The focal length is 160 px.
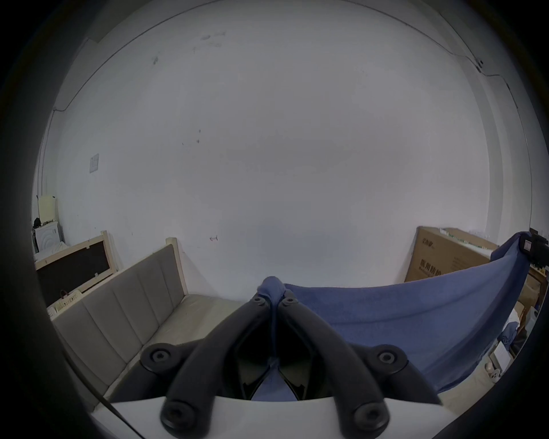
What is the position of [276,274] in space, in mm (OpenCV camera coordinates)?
(11, 307, 879)

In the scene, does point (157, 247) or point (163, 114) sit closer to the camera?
point (163, 114)

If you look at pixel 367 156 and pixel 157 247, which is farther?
pixel 157 247

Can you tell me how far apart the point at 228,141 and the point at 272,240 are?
0.568 metres

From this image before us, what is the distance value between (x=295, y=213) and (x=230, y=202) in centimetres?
33.6

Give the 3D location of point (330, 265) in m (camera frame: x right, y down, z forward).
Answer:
(0.310, 0.252, 0.851)

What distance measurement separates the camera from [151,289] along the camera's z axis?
0.598m

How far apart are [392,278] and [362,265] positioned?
0.962 ft

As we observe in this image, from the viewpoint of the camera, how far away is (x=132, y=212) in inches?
34.08

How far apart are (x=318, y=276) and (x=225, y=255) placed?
21.40 inches

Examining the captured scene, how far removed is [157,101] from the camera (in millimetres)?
701

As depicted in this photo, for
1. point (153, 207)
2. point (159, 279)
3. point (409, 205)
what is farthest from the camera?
point (153, 207)

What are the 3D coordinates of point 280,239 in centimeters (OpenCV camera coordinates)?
(2.7, 10.0, 83.7)

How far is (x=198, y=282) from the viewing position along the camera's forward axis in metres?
0.926

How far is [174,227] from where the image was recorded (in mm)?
862

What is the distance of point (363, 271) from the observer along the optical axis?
0.852 metres

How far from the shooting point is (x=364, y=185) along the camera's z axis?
0.753 metres

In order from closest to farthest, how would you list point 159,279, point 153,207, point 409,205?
point 159,279 < point 409,205 < point 153,207

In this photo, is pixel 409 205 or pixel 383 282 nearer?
pixel 409 205

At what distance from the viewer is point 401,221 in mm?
777

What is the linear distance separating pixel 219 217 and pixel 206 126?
20.11 inches

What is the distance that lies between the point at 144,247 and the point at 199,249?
503mm

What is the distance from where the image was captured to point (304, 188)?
77.8cm
